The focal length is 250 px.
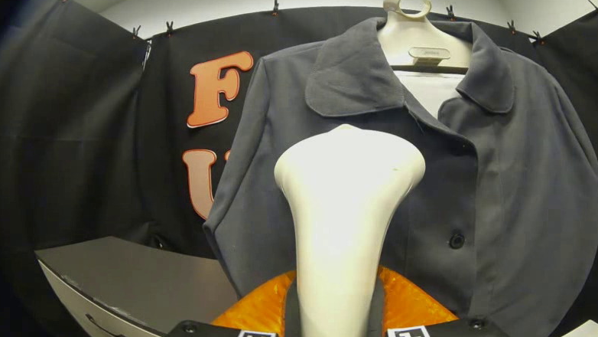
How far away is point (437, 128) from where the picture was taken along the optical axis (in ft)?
0.58

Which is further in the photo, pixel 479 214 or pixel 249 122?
pixel 249 122

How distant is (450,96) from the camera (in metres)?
0.20

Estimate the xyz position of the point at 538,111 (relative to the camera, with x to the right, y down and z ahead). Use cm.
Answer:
(26.5, -7.4, 17.6)

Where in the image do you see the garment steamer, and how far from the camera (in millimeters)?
(343, 238), 112 millimeters

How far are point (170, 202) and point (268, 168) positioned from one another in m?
0.97

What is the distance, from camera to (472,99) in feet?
0.62

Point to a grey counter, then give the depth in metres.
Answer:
(144, 276), 0.375 metres

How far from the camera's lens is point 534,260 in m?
0.15

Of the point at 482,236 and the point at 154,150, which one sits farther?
the point at 154,150

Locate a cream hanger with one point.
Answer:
[408, 35]

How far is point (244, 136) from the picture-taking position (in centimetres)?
22.9

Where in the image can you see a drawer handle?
[106, 330]

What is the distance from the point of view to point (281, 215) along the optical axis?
0.21m

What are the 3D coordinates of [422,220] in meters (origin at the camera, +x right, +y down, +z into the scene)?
(0.101, 0.051, 0.186)

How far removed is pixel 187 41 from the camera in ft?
3.31

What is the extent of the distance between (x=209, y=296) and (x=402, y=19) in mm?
544

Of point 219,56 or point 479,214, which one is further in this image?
point 219,56

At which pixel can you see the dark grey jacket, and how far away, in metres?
[489,184], 0.180 metres

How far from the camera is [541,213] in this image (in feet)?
0.52

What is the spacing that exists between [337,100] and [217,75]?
91.4cm

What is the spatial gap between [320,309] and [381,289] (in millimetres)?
31
